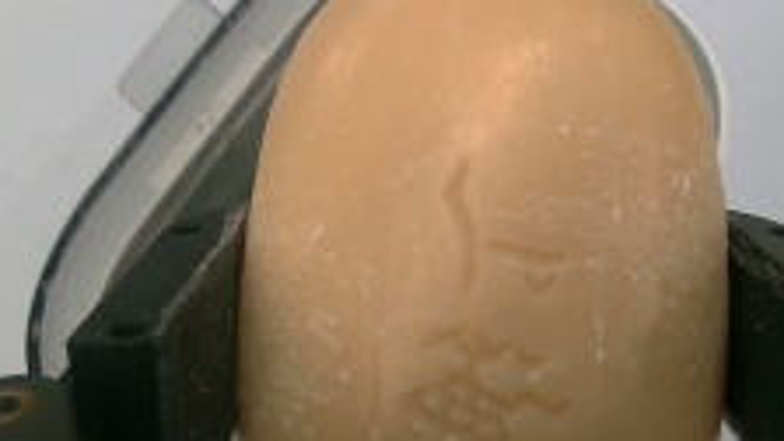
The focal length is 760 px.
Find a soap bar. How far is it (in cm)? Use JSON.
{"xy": [481, 372], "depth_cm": 8.1}
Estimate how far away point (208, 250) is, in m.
0.09
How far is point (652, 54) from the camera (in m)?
0.10
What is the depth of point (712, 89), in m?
0.19
